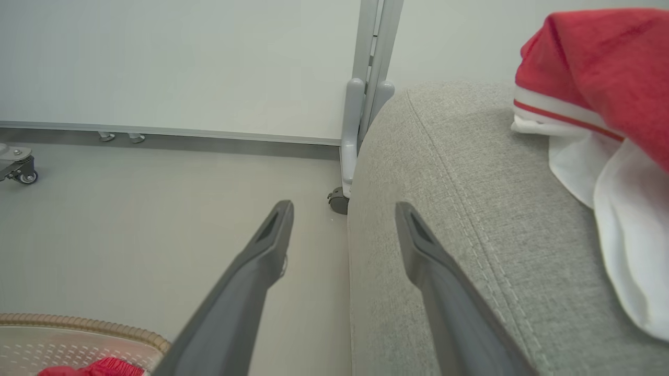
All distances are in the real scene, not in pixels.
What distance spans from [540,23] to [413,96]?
1.468 feet

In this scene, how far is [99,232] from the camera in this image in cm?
49.0

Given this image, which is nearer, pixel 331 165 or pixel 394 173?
pixel 394 173

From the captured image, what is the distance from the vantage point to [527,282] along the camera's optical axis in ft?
0.377

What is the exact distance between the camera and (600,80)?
0.399ft

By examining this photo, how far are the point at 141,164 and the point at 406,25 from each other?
70.2 centimetres

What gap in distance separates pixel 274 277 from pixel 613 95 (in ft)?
0.565

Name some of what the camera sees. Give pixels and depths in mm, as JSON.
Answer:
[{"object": "seat", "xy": [470, 209], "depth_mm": 154}]

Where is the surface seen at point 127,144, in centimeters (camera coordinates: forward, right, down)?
(70.5, -57.9, -12.0)

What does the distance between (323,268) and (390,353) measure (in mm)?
319

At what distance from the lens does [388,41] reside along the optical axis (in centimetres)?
52.1

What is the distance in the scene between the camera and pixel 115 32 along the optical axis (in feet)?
1.627

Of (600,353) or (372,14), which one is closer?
(600,353)

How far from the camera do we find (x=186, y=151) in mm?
703

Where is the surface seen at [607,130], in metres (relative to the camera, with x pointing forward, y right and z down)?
(0.132, 0.148, -0.031)

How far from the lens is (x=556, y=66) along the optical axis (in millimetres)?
146

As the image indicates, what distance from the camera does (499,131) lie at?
0.193 metres

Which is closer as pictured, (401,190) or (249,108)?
(401,190)
